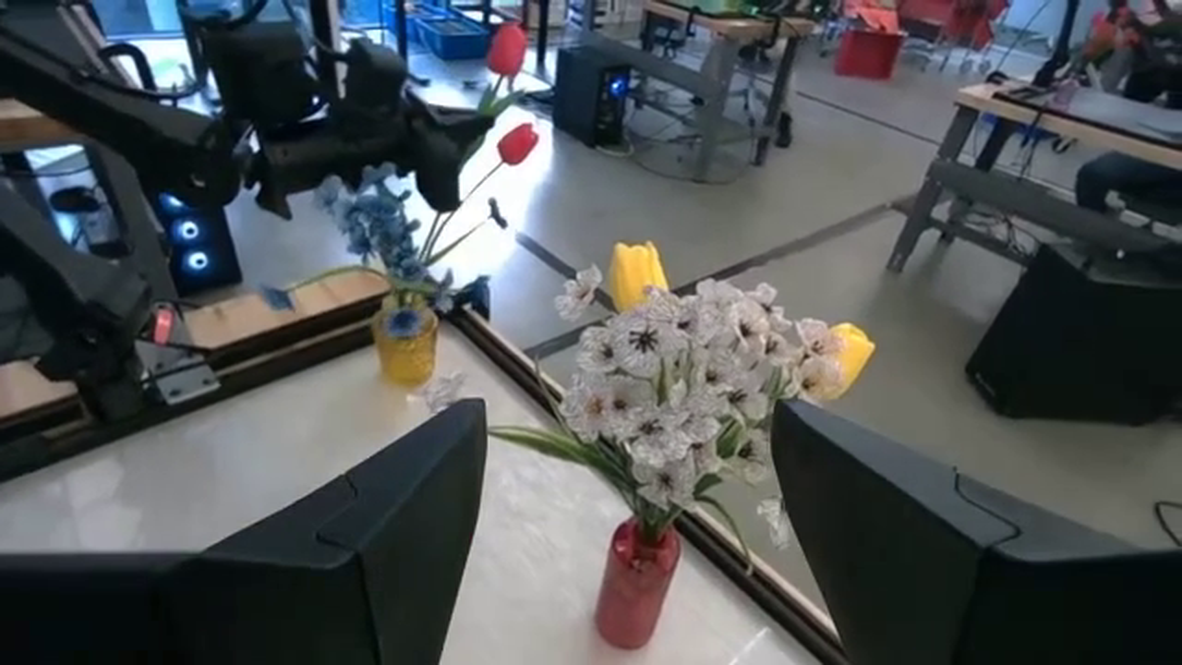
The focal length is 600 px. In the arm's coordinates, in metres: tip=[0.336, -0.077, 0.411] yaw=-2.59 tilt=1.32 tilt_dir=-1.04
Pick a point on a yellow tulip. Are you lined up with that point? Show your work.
Yellow tulip: pixel (856, 353)
Spot straight below the gripper: below the image
Gap right in the image ≈ 0.143 m
Gap up in the image ≈ 0.177 m
Image right, in the arm's axes = (cos(yaw), sin(yaw)) = (cos(-2.59), sin(-2.59)) = (-0.852, -0.524)
Image up, in the arm's axes = (-sin(yaw), cos(yaw)) = (0.524, -0.852)
Move = gap right × image right + gap up × image up = 0.143 × (-0.852, -0.524) + 0.177 × (0.524, -0.852) = (-0.029, -0.226) m
Goal = tip + move = (0.336, -0.077) + (-0.029, -0.226) = (0.307, -0.303) m
Distance to move = √((-0.029)² + (-0.226)²) = 0.228 m
Lined up (within 0.02 m)? 0.228 ≥ 0.02, so no
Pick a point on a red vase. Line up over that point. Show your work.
Red vase: pixel (641, 564)
Spot straight below the gripper: below the image
Gap right in the image ≈ 0.054 m
Gap up in the image ≈ 0.177 m
Image right, in the arm's axes = (cos(yaw), sin(yaw)) = (cos(-2.59), sin(-2.59)) = (-0.852, -0.524)
Image up, in the arm's axes = (-sin(yaw), cos(yaw)) = (0.524, -0.852)
Move = gap right × image right + gap up × image up = 0.054 × (-0.852, -0.524) + 0.177 × (0.524, -0.852) = (0.047, -0.179) m
Goal = tip + move = (0.336, -0.077) + (0.047, -0.179) = (0.383, -0.256) m
Distance to move = √(0.047² + (-0.179)²) = 0.185 m
Lined up before the move (within 0.02 m)? 0.185 ≥ 0.02, so no
